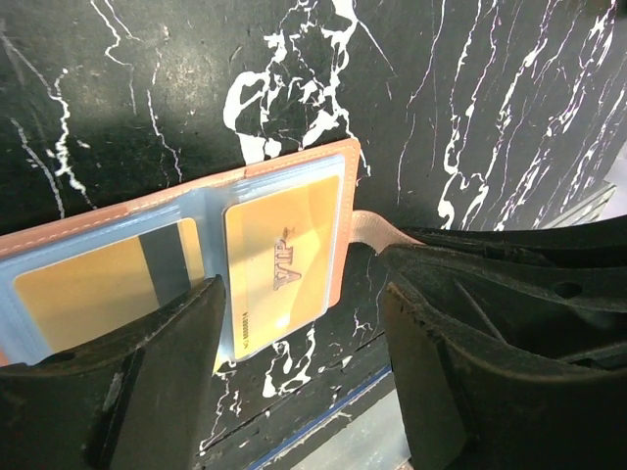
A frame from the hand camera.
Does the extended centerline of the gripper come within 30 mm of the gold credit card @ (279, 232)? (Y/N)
Y
